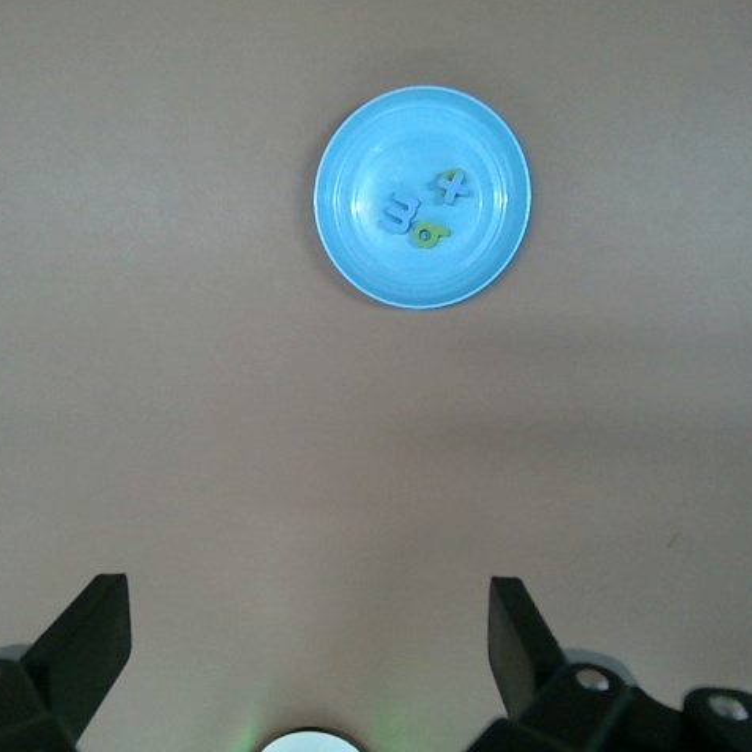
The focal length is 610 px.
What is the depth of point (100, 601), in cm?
13.4
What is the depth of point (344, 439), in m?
0.635
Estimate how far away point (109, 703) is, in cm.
70.4
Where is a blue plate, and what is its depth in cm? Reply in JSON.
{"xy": [424, 180], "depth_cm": 57.9}
